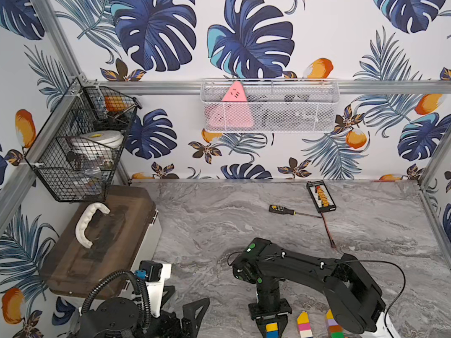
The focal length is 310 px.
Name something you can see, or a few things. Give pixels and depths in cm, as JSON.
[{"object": "black screwdriver bit case", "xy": [324, 201], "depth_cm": 114.8}, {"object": "black yellow screwdriver", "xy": [272, 207], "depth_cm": 111.7}, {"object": "brown translucent tool case", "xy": [105, 236], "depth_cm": 84.1}, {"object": "red black cable", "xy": [324, 219], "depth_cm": 111.1}]
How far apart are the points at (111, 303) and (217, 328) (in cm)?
47.7
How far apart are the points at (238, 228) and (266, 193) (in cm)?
19.6
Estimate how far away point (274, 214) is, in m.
1.12
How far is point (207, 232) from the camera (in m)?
1.08
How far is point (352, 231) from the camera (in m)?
1.09
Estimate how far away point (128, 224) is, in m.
0.86
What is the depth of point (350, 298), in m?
0.56
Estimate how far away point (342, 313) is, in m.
0.57
